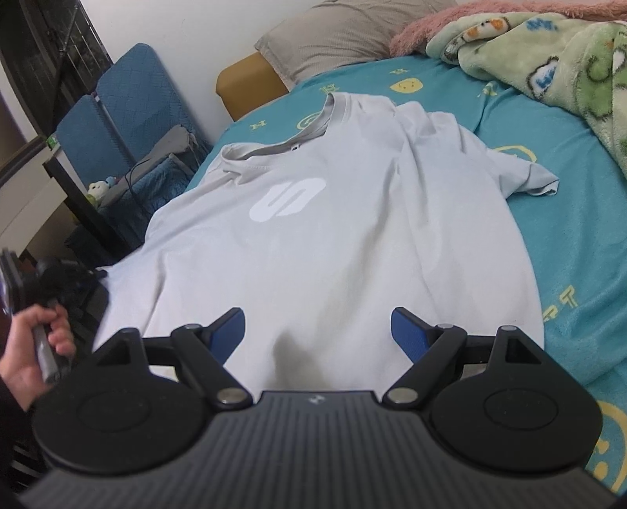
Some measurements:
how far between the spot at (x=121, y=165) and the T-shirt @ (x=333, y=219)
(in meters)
1.337 m
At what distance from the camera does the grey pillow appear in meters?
0.705 m
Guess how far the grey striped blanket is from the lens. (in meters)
Grey striped blanket not found
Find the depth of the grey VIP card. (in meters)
Not in the image
